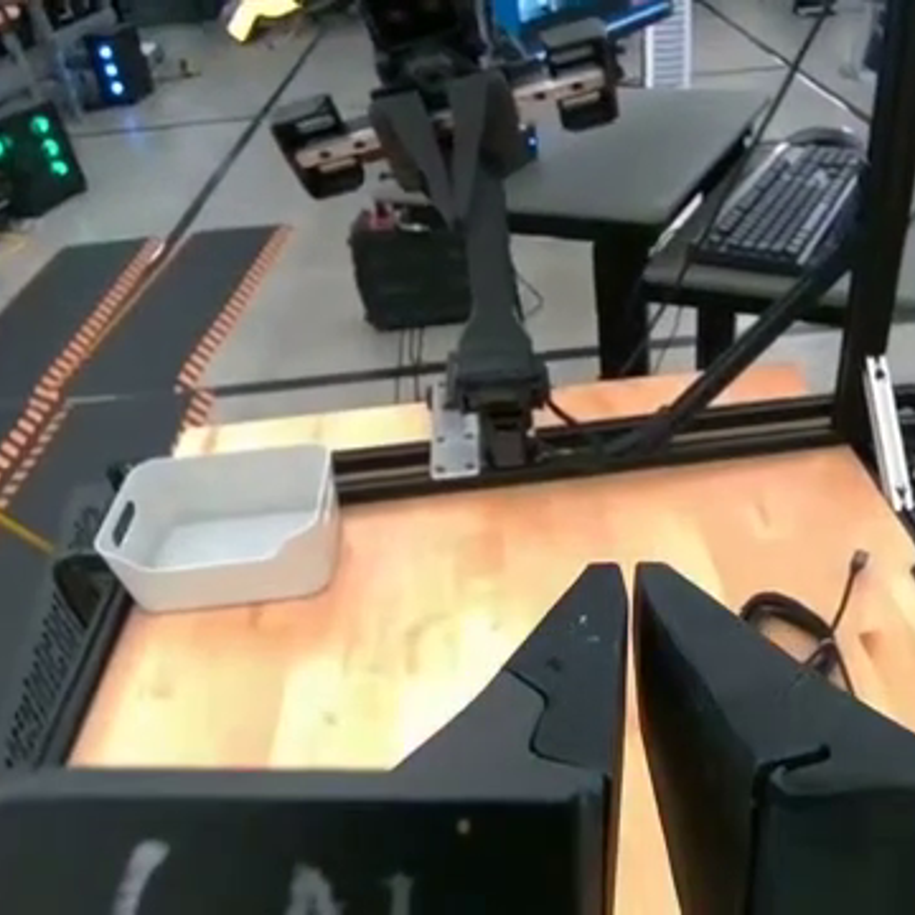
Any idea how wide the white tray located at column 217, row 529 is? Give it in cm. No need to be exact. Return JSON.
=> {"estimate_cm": 21}
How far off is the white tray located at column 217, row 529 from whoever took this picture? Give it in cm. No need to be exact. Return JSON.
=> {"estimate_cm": 81}
